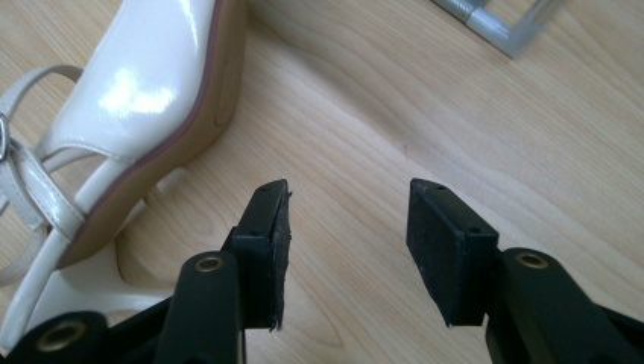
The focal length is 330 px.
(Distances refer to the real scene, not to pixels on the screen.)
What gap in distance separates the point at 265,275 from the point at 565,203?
0.579ft

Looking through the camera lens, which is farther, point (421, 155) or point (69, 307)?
point (421, 155)

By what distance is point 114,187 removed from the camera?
0.130m

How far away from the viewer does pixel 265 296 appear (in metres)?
0.075

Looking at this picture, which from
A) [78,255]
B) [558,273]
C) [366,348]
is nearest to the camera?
[558,273]

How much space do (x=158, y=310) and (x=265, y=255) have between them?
0.023 m

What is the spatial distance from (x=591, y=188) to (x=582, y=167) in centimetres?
1.2

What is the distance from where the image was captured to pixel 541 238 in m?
0.173

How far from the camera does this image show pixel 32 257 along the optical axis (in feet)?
0.425

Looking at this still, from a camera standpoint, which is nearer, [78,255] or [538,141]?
[78,255]

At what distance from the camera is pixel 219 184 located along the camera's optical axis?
18.5 cm

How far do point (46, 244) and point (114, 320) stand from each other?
0.219 ft

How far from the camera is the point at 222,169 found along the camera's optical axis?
18.6 centimetres

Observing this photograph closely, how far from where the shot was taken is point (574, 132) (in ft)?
0.601

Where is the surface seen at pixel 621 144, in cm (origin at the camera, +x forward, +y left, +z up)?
(18.1, -16.6, 2.0)

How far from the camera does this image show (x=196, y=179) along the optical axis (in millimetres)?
186

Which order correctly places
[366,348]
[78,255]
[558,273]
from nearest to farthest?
[558,273]
[78,255]
[366,348]

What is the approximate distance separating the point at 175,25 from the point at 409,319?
17.0 cm

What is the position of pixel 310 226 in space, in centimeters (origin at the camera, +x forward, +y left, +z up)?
(17.9, 0.6, -2.4)

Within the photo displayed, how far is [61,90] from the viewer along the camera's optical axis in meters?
0.199

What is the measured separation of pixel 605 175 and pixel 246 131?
0.199 metres

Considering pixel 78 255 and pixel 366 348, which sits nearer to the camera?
pixel 78 255

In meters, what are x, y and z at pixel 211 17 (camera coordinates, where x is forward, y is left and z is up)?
(0.124, 0.042, 0.062)
